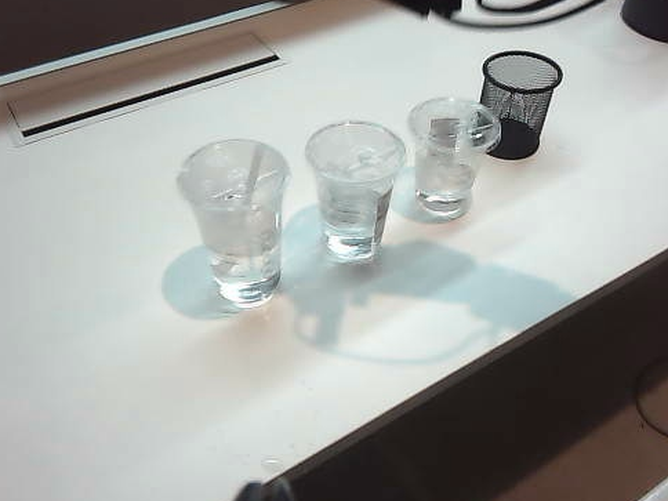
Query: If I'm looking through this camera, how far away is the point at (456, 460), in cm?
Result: Approximately 144 cm.
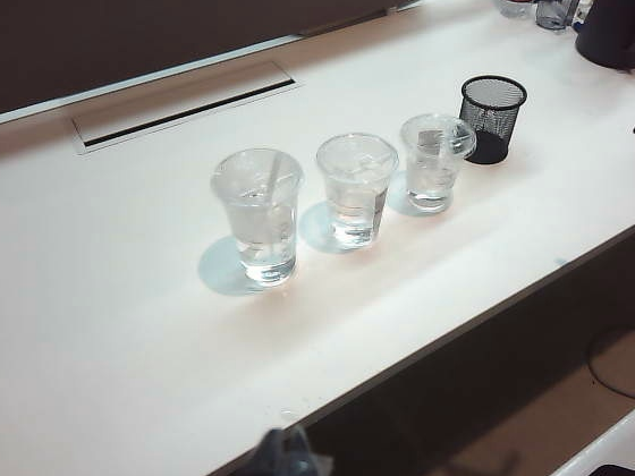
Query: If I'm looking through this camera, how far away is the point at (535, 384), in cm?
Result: Approximately 148 cm.
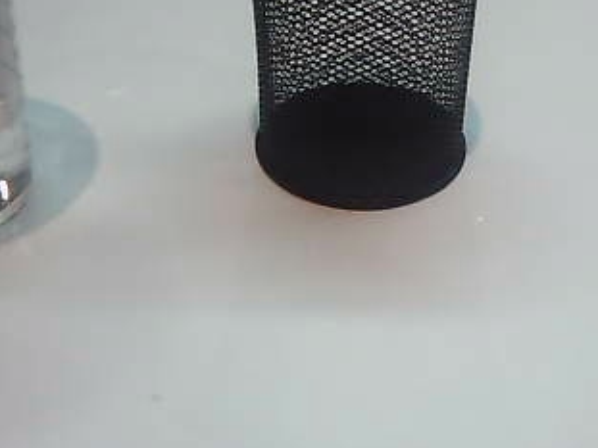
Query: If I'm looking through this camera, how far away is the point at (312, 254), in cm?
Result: Approximately 30 cm.
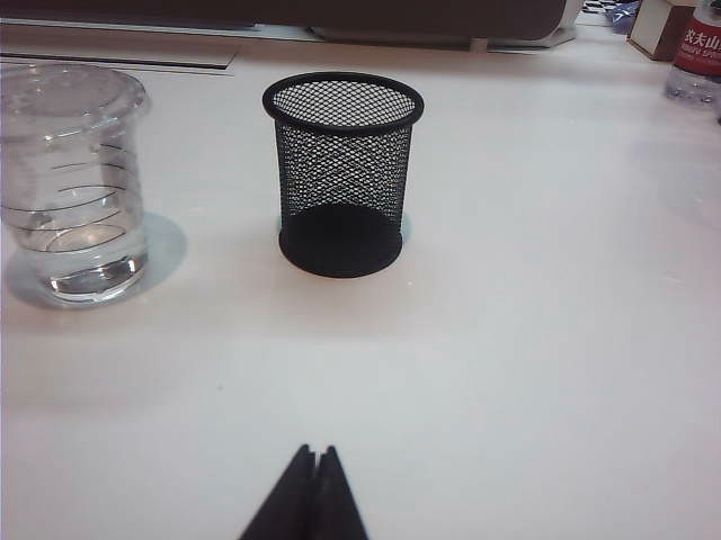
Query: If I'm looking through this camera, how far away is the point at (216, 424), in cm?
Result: Approximately 23 cm.
